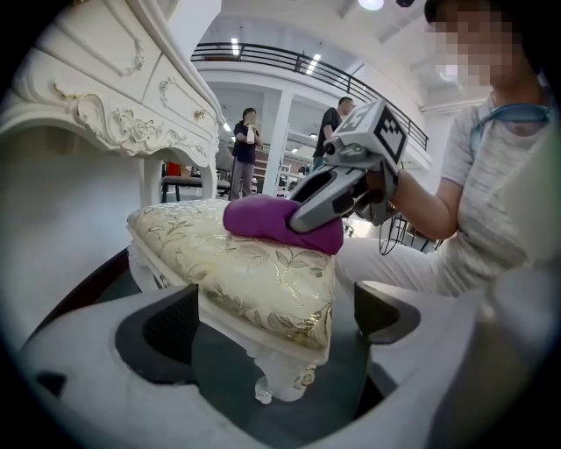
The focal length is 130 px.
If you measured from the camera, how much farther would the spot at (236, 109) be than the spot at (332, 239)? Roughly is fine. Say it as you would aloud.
two hundred eighty-five centimetres
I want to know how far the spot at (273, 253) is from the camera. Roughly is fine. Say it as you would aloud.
thirteen centimetres
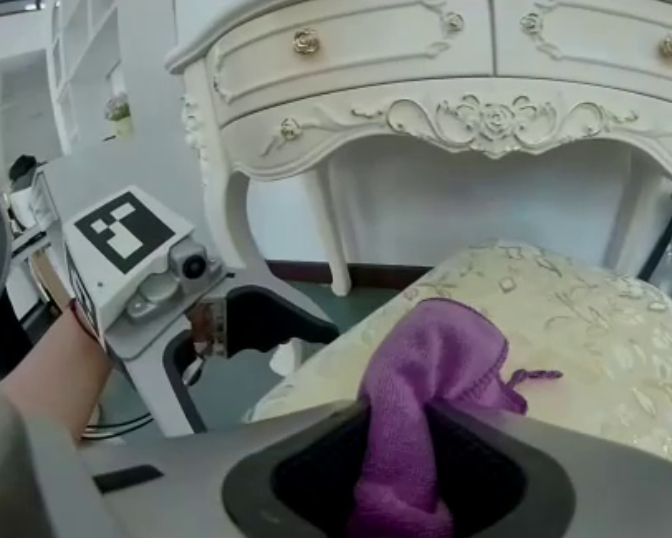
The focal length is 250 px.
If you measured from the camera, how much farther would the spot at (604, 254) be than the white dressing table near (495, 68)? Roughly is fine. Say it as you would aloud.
thirty-one centimetres
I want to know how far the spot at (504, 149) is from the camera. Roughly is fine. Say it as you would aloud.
twenty-three centimetres
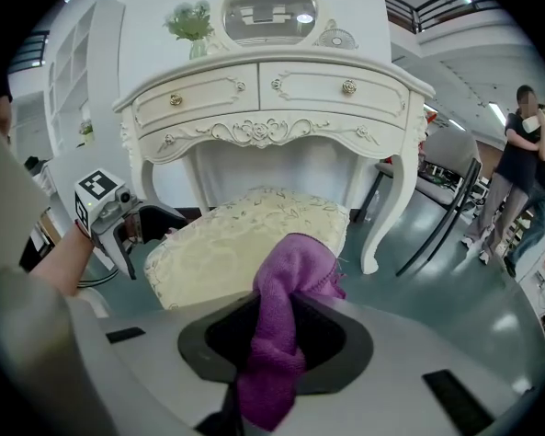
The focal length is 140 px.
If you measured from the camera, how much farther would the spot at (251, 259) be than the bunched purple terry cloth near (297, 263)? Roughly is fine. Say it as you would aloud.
five centimetres
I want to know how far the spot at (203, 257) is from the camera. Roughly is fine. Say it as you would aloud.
seventeen centimetres
